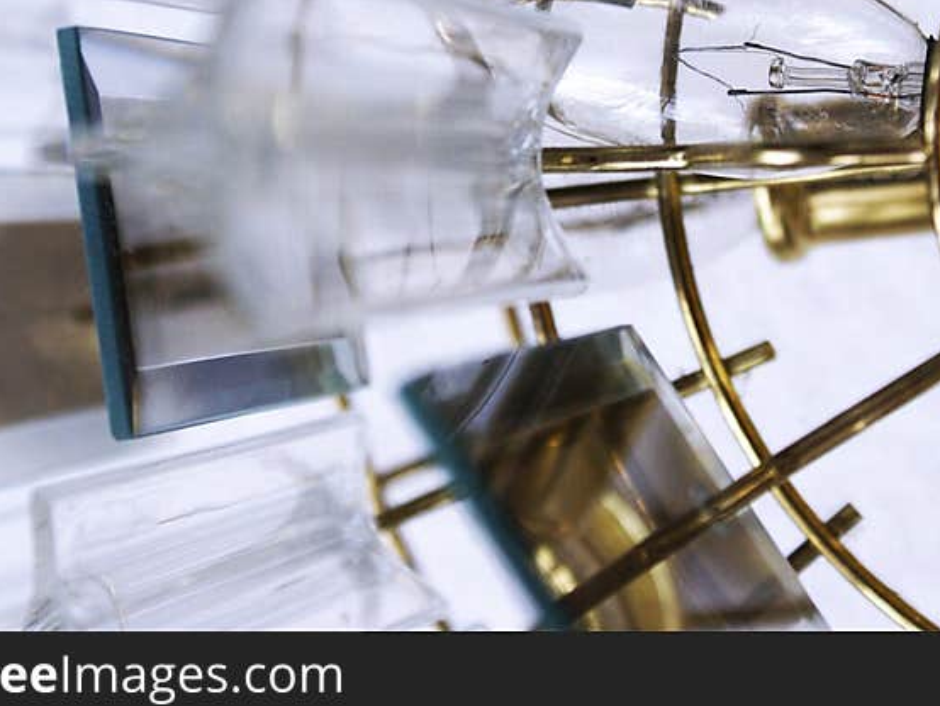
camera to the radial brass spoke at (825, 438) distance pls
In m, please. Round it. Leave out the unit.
0.38
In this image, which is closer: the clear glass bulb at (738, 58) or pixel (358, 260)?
pixel (358, 260)
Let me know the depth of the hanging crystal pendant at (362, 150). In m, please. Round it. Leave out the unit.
0.31
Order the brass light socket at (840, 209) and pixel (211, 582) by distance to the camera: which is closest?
pixel (211, 582)
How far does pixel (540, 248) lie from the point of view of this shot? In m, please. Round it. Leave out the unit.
0.35
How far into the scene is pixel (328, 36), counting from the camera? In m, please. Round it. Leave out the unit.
0.31
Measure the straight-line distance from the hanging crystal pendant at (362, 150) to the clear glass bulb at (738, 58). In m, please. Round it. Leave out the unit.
0.11
